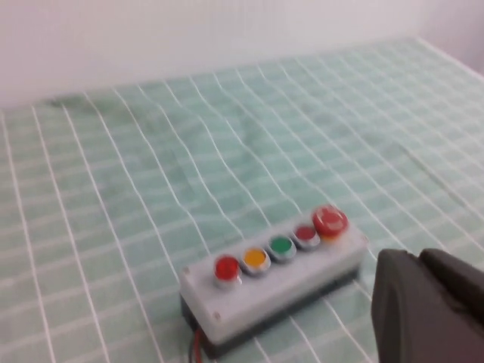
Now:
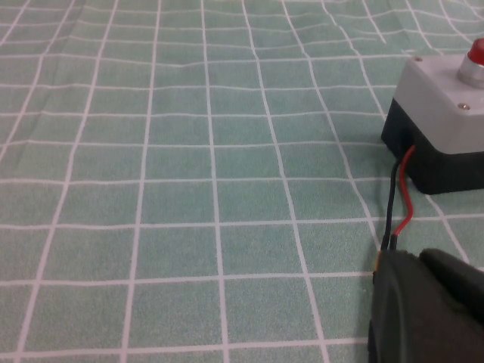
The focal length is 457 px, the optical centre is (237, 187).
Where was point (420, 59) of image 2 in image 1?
[188, 271]
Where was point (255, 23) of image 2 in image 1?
[69, 203]
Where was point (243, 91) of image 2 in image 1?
[70, 295]
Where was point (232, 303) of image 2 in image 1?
out of view
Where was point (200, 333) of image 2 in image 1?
out of view
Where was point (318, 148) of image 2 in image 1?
[136, 341]
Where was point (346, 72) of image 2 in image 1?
[150, 247]
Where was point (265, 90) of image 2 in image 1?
[88, 288]
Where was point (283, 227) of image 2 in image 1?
out of view
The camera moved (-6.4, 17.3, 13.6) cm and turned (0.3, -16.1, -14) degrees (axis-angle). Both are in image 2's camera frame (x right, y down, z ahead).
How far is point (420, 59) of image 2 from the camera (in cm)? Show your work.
In image 1: (188, 271)
Lens distortion: small
Without the rotation = (188, 271) rotated by (-0.3, 16.1, 14) degrees = (297, 275)
Parallax in y = 275 - 59 = 216 px
Pixels from centre = 275 - 187 = 88 px
Depth = (focal length × move down - pixels from centre × move ahead) / parallax = (457 × 17.3 - 88 × 13.6) / 216 = (7906.1 - 1196.8) / 216 = 6709.3 / 216 = 31.1 cm
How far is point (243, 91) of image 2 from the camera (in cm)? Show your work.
In image 1: (70, 295)
Lens distortion: small
Without the rotation = (70, 295) rotated by (-0.3, 16.1, 14) degrees = (184, 265)
Parallax in y = 265 - 91 = 174 px
Pixels from centre = 265 - 187 = 78 px
Depth = (focal length × move down - pixels from centre × move ahead) / parallax = (457 × 17.3 - 78 × 13.6) / 174 = (7906.1 - 1060.8) / 174 = 6845.3 / 174 = 39.3 cm
